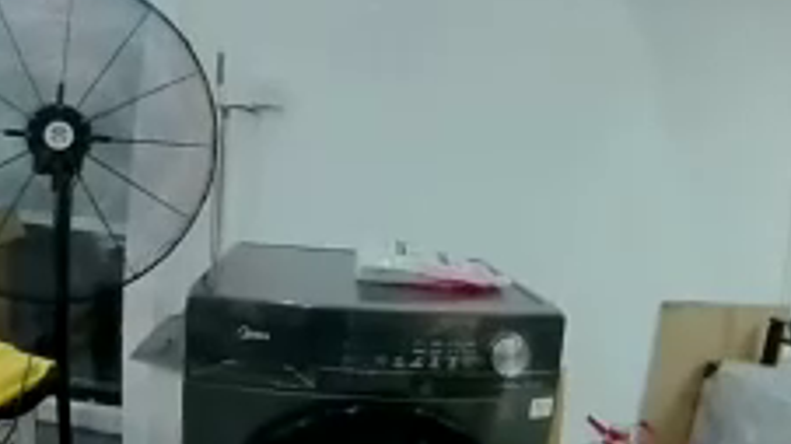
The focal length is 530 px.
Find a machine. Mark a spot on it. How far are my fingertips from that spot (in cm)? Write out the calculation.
Where the fingertips would meet: pixel (415, 439), depth ≈ 11.0 cm
Machine: pixel (369, 344), depth ≈ 76.7 cm
Ahead = object depth - fingertip depth = 76.7 - 11.0 = 65.7 cm
Right of the fingertips ≈ -2.3 cm
Down from the fingertips ≈ 16.6 cm
Total distance = √(ahead² + right² + down²) = √(65.7² + (-2.3)² + 16.6²) = 67.8 cm
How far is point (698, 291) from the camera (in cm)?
168.3
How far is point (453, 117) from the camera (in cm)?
154.5
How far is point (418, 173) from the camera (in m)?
1.543
